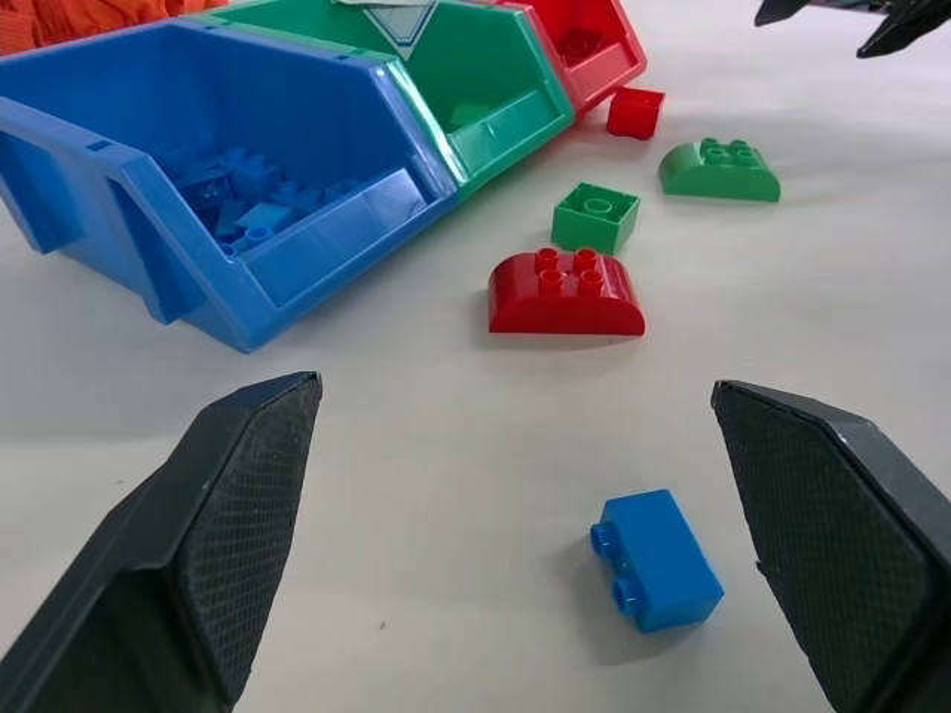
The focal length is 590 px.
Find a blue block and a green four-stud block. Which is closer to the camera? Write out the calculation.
Blue block: pixel (664, 585), depth ~ 14.3 cm
Green four-stud block: pixel (596, 216), depth ~ 27.5 cm
Comparison: 14.3 < 27.5
Closer: blue block
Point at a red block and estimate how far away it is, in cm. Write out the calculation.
Position in the image: (546, 290)
Edges: (489, 289), (633, 292)
Apparent size = sqrt((633 - 489)**2 + (292 - 289)**2) = 144 px
Actual size ~ 5.8 cm
Distance from the camera = focal length * actual size / apparent size = 590 * 5.8 / 144 = 23.8 cm
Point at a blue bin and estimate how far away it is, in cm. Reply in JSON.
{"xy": [229, 171], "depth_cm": 29.6}
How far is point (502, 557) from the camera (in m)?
0.16
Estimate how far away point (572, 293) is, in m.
0.23
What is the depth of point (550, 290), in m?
0.23
